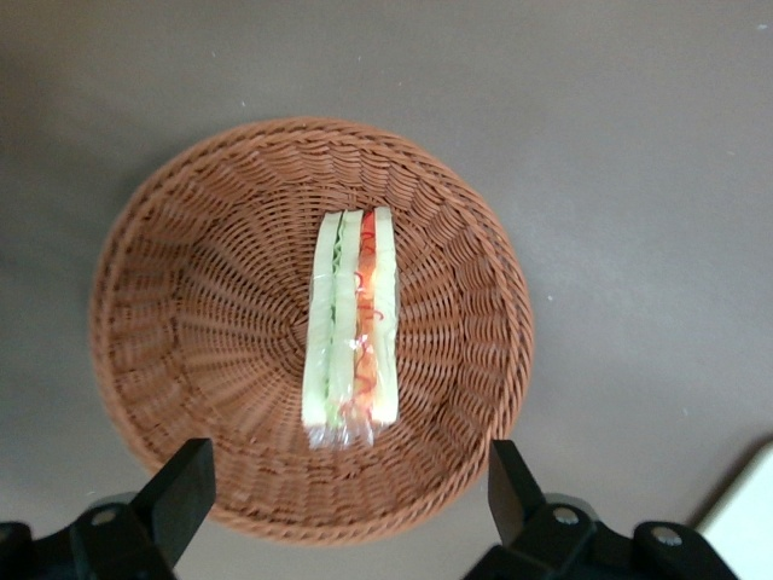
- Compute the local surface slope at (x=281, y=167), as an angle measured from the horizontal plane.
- 60°
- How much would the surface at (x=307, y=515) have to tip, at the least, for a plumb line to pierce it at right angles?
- 56°
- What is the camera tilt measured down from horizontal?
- 80°
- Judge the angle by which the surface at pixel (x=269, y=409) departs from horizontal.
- 3°
